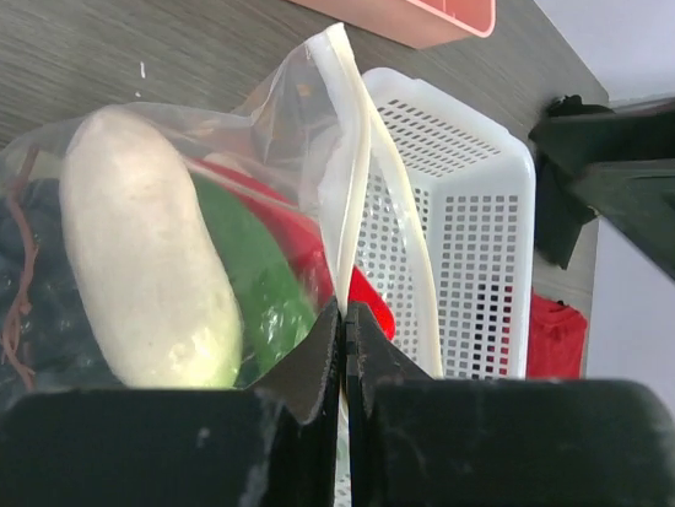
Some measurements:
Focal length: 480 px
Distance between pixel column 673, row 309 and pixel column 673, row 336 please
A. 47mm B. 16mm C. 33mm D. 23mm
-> A.
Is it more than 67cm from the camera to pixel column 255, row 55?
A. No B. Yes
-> A.
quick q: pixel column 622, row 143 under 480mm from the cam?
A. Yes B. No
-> A.
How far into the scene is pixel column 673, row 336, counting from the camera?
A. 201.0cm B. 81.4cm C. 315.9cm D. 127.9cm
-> B.
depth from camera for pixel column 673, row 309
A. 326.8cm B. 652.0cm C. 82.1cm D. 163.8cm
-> C.
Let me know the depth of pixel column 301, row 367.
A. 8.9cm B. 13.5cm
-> A.
